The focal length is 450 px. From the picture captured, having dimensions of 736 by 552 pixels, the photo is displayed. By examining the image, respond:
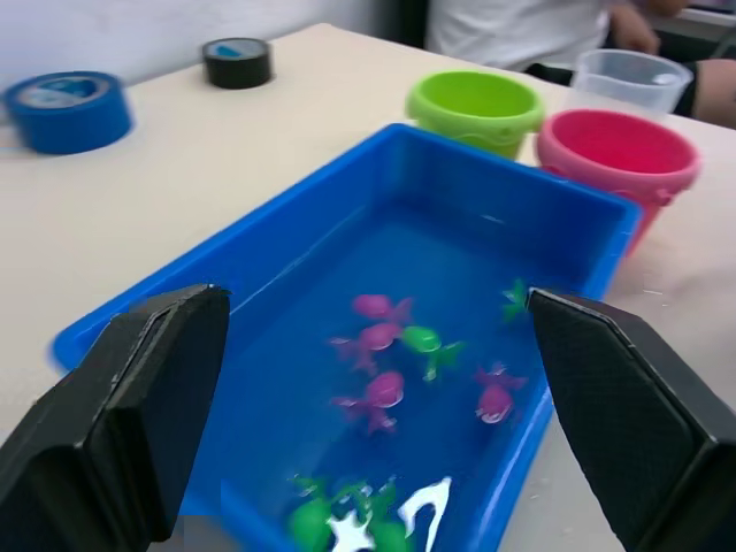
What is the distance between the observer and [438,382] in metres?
0.26

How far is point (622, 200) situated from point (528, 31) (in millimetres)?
761

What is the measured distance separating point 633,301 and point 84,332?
0.36 meters

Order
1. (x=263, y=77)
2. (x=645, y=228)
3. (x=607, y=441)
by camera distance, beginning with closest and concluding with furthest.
(x=607, y=441), (x=645, y=228), (x=263, y=77)

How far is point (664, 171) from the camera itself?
35.5 centimetres

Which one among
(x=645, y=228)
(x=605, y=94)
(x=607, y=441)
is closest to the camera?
(x=607, y=441)

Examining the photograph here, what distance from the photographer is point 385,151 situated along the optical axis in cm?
35.3

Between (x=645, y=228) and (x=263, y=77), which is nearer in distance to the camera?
(x=645, y=228)

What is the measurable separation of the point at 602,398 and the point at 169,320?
6.9 cm

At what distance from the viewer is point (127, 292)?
0.654 feet

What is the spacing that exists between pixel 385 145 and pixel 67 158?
0.36 m

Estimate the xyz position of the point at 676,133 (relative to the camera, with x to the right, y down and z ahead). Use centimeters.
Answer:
(24.5, -11.2, 35.5)

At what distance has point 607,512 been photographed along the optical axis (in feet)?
0.23

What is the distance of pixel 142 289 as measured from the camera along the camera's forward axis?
202 millimetres

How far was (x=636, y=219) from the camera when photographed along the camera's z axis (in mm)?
284

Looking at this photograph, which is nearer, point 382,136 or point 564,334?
point 564,334

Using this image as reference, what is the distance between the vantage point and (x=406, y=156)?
0.37 m

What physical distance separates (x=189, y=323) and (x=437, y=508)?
17.8 centimetres

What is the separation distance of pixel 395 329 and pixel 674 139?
0.28 metres

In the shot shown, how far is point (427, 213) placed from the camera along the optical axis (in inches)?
14.82

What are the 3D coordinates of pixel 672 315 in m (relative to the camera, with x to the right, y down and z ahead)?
(0.227, 0.030, 0.334)

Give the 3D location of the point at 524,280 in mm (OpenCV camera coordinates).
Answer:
(115, 4, 332)

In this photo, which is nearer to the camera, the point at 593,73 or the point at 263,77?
the point at 593,73
